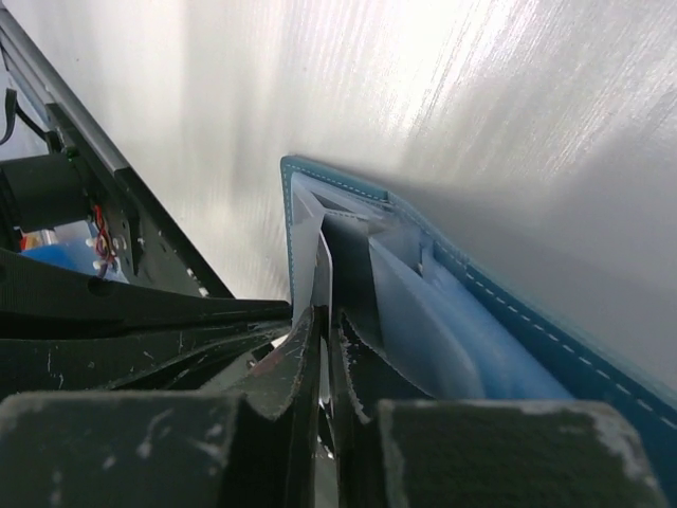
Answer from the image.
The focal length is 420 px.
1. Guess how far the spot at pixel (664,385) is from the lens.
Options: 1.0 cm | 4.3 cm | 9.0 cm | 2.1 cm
9.0 cm
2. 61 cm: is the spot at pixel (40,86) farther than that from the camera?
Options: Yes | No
No
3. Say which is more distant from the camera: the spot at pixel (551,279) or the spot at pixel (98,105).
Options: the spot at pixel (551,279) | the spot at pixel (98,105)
the spot at pixel (98,105)
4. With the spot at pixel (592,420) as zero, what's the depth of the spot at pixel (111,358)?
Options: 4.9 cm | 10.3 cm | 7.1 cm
10.3 cm
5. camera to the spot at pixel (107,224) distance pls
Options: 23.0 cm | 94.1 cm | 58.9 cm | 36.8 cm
36.8 cm
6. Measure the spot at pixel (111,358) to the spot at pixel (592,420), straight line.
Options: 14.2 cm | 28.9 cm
14.2 cm
